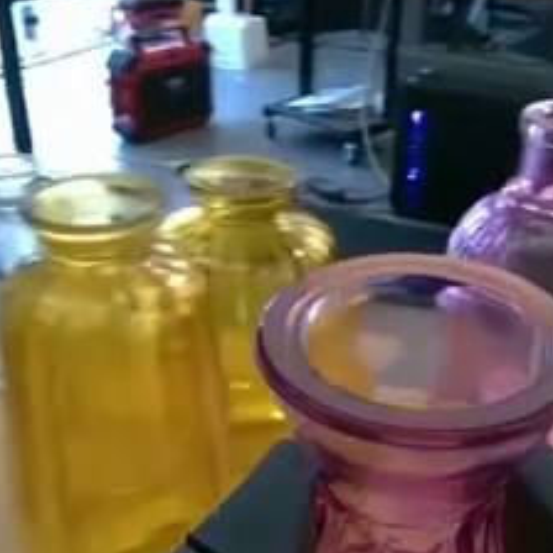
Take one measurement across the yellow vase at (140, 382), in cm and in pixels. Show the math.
Physical size ≈ 5.5 cm
Endpoints: (5, 395), (219, 375)
Size in the image = √((219 − 5)² + (395 − 375)²) = 215 px
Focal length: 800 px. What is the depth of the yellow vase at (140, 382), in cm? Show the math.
Distance = focal length × physical size ÷ size in the image = 800 × 5.5 ÷ 215 = 20.5 cm
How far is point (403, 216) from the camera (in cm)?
304.7
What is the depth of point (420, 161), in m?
2.94
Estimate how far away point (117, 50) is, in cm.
346.2
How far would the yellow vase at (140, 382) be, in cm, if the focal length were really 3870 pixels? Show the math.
Distance = focal length × physical size ÷ size in the image = 3870 × 5.5 ÷ 215 = 99.0 cm
